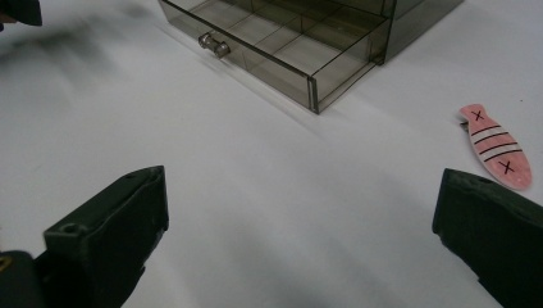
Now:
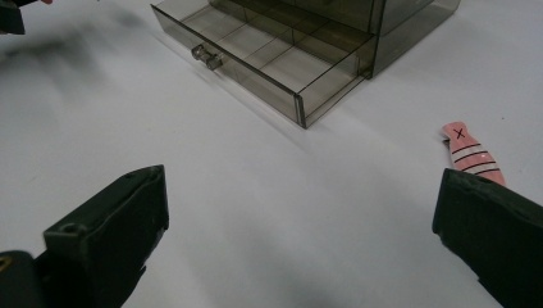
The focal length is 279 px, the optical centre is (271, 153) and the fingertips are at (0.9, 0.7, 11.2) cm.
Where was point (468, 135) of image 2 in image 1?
[487, 117]
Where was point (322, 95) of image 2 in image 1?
[333, 81]
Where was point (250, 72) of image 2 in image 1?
[261, 58]
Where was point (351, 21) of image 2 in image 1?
[363, 4]
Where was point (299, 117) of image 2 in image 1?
[311, 102]
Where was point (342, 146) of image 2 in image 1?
[356, 131]
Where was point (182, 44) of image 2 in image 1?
[188, 34]
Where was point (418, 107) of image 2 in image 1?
[432, 91]
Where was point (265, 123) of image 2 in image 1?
[276, 110]
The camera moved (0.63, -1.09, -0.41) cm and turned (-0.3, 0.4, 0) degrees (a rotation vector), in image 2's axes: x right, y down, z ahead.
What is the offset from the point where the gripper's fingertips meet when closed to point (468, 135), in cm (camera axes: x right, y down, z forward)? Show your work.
Same point in image 1: (487, 117)
Lens distortion: small
Corrected for the turn = (487, 117) rotated by (0.3, -0.4, 0) degrees = (484, 116)
Parallax in y = 116 - 135 = -19 px
Pixels from centre = 116 - 153 = -37 px
Depth = (focal length × move down - pixels from centre × move ahead) / parallax = (279 × (-1.09) - (-37) × (-0.41)) / (-19) = (-304.11 - 15.17) / (-19) = -319.28 / (-19) = 16.8 cm
Right of the camera = (x - centre x) × depth / focal length = (468 - 271) × 16.8 / 279 = 11.9 cm
Down from the camera = (y - centre y) × depth / focal length = (135 - 153) × 16.8 / 279 = -1.1 cm
From the fingertips = (right, down, depth) - fingertips = (11.9, -1.1, 16.8) - (0.9, 0.7, 11.2) = (11.0, -1.8, 5.6) cm
Between the fingers? no
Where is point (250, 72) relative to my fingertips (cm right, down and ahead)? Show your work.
Same point in image 1: (261, 58)
Lens distortion: small
Corrected for the turn = (261, 58) rotated by (0.3, -0.4, 0) degrees = (259, 56)
Parallax in y = 56 - 72 = -16 px
Pixels from centre = 56 - 153 = -97 px
Depth = (focal length × move down - pixels from centre × move ahead) / parallax = (279 × (-1.09) - (-97) × (-0.41)) / (-16) = (-304.11 - 39.77) / (-16) = -343.88 / (-16) = 21.5 cm
Right of the camera = (x - centre x) × depth / focal length = (250 - 271) × 21.5 / 279 = -1.6 cm
Down from the camera = (y - centre y) × depth / focal length = (72 - 153) × 21.5 / 279 = -6.2 cm
From the fingertips = (right, down, depth) - fingertips = (-1.6, -6.2, 21.5) - (0.9, 0.7, 11.2) = (-2.5, -6.9, 10.3) cm
Between the fingers? no
